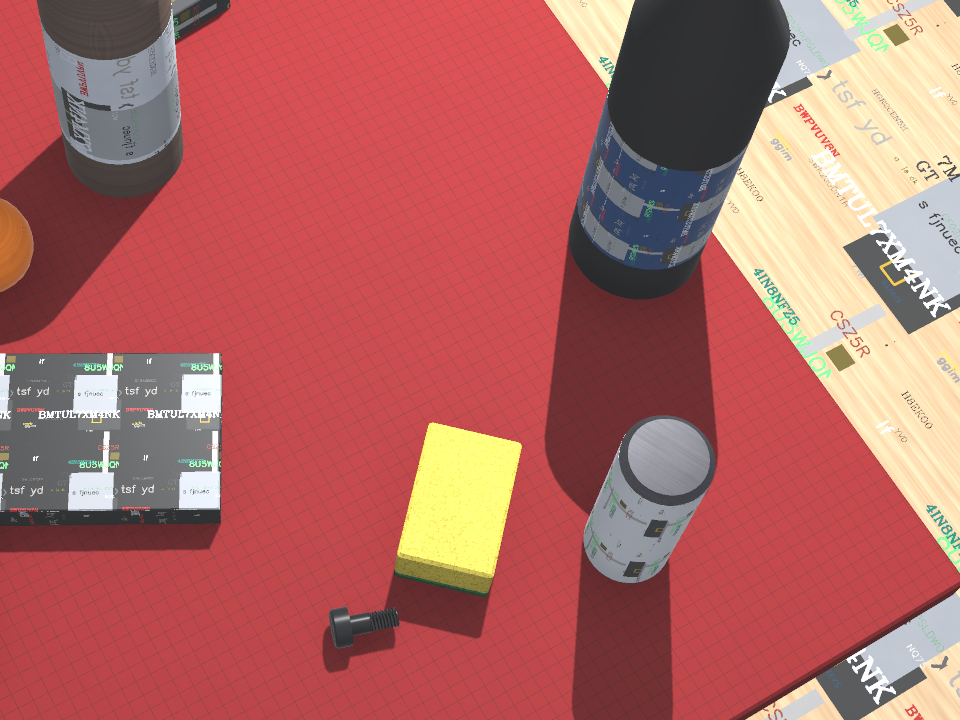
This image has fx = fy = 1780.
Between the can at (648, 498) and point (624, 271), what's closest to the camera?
the can at (648, 498)
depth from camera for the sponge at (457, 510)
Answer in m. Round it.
about 1.04 meters
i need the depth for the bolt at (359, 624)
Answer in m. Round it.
about 1.03 meters
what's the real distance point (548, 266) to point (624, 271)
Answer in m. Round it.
about 0.06 meters
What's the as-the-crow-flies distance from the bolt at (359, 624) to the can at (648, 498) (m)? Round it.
about 0.19 meters
